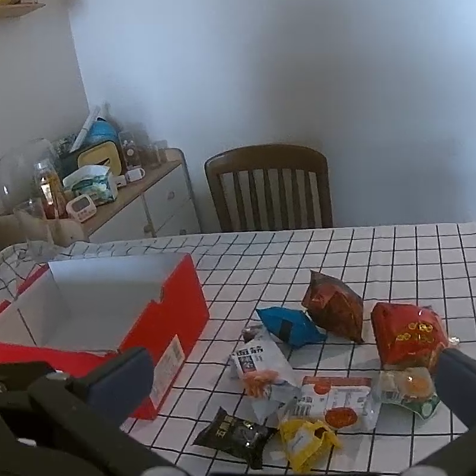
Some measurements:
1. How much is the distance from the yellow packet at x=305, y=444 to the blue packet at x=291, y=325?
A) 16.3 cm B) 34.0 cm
A
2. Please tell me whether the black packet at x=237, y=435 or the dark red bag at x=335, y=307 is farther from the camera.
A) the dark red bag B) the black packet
A
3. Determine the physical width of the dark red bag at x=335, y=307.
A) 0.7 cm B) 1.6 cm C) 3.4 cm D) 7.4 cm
D
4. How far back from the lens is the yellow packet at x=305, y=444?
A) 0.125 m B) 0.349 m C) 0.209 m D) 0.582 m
B
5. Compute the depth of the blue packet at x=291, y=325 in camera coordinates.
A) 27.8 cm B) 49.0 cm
B
